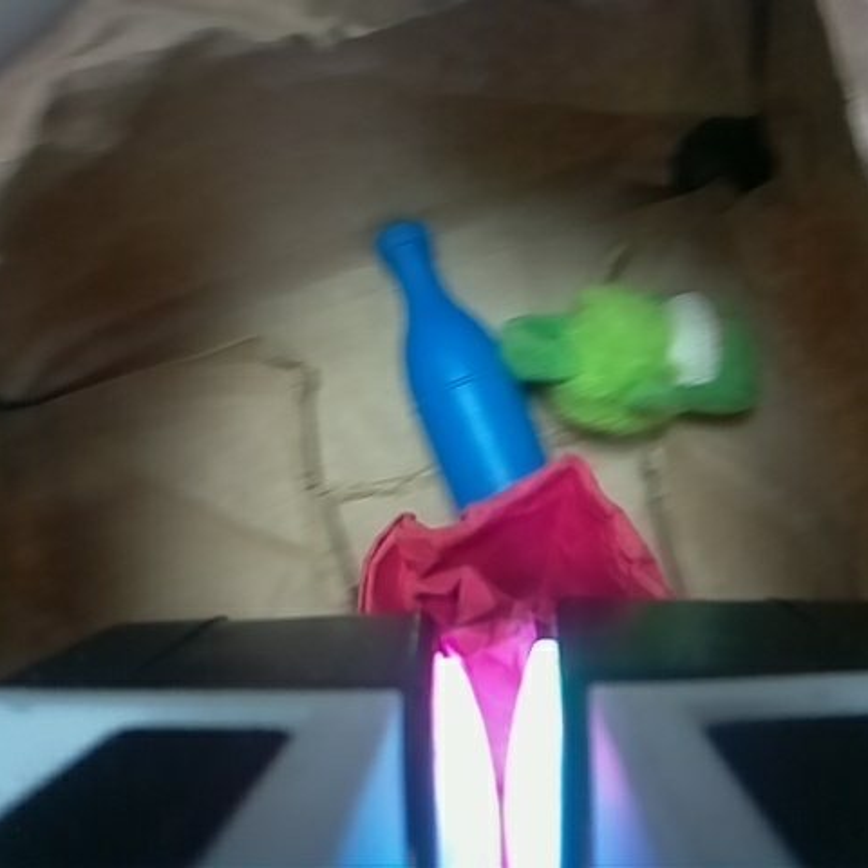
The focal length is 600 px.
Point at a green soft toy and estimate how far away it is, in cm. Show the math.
Position in the image: (633, 360)
Edges: (519, 379), (749, 333)
Apparent size = √((749 − 519)² + (379 − 333)²) = 235 px
Actual size ≈ 6.8 cm
Depth = focal length × actual size ÷ apparent size = 600 × 6.8 ÷ 235 = 17.4 cm
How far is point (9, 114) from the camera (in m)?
0.10
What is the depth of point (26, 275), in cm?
14.5
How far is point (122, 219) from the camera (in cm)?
15.4
